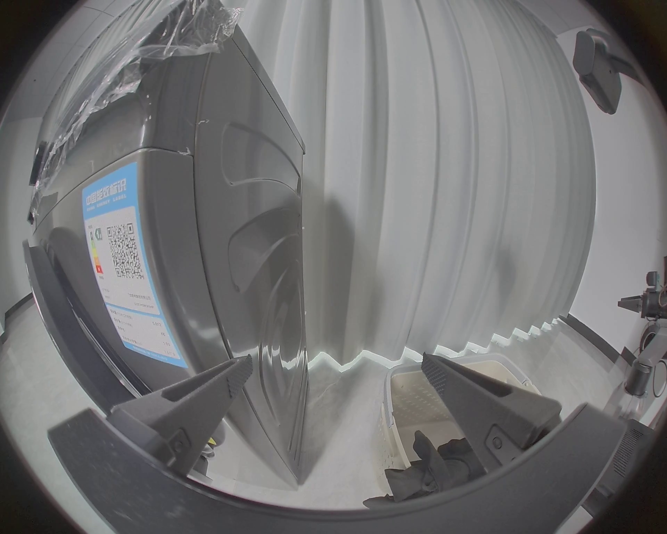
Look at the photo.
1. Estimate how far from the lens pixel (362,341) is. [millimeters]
802
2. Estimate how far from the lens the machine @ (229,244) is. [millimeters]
119
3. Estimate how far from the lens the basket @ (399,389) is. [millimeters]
399
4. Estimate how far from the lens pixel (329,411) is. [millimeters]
566
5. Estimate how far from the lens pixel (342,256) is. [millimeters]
625
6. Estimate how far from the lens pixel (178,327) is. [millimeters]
73
